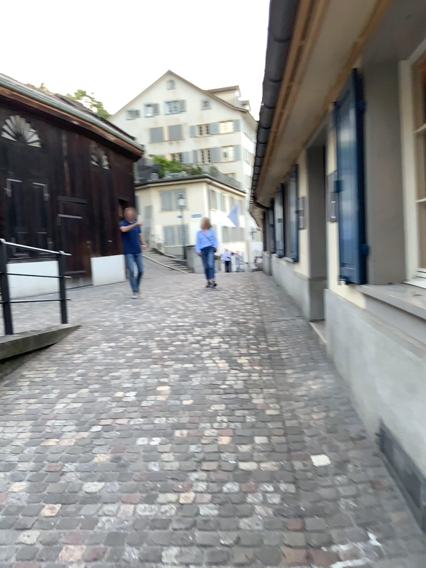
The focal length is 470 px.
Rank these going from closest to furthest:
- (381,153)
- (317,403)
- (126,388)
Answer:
(381,153) → (317,403) → (126,388)

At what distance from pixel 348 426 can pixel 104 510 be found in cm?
151

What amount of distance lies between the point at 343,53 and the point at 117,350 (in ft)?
11.4

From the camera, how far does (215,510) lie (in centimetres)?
224

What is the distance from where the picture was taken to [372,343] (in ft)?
8.36

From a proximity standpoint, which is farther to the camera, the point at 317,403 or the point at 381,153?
the point at 317,403

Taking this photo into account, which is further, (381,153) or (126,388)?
(126,388)

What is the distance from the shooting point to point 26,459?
281cm

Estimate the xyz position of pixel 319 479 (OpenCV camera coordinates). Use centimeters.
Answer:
(55, 103, 243)

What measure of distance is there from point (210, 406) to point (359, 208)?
5.63ft

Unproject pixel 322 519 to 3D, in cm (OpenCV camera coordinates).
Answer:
(49, 108, 213)

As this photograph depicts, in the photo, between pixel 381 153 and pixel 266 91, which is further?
pixel 266 91

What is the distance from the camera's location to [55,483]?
2.53 metres

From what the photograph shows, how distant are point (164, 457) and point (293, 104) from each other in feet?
9.26

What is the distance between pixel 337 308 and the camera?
358 centimetres

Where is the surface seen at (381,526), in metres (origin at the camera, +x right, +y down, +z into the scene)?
(0.72, 1.06, 2.02)

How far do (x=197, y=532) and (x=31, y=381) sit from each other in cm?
254

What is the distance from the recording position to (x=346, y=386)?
3.36m

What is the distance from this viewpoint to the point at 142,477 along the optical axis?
8.36ft

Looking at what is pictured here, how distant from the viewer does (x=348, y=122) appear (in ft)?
9.30

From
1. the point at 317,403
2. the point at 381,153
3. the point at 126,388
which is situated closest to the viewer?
the point at 381,153

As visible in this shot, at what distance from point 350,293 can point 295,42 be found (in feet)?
5.08

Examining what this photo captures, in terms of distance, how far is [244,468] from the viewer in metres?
2.58
